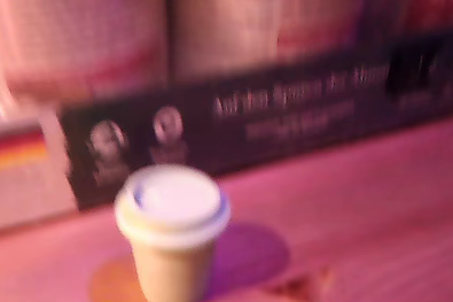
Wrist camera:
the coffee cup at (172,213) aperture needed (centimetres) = 3
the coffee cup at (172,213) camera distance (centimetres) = 16
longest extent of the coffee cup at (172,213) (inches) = 2
